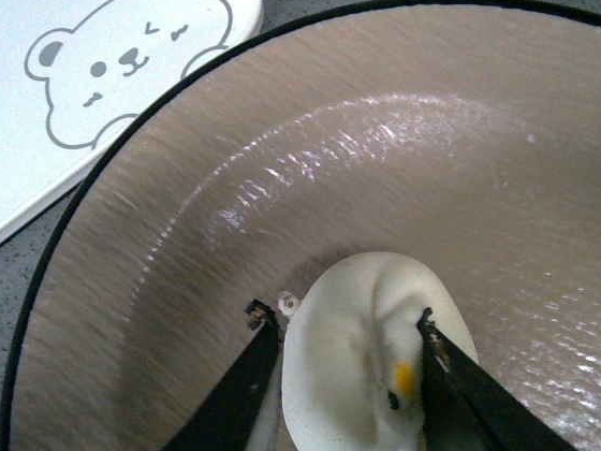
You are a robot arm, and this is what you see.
1. Pixel column 187, row 54 or pixel column 158, row 191, farther from camera?
a) pixel column 187, row 54
b) pixel column 158, row 191
a) pixel column 187, row 54
2. Depth reading at pixel column 141, row 207?
a) 0.074 meters
b) 0.142 meters
b) 0.142 meters
3. I want the depth gap: how far behind pixel column 73, row 422 is pixel column 157, row 132?
0.022 meters
4. am i right that pixel column 276, row 145 is further from camera than pixel column 34, row 212
a) Yes
b) No
b) No
5. Taking depth into account, what's the distance between pixel column 73, row 422 and pixel column 34, row 212?
a) 0.116 meters
b) 0.180 meters
c) 0.048 meters
d) 0.074 meters
a) 0.116 meters
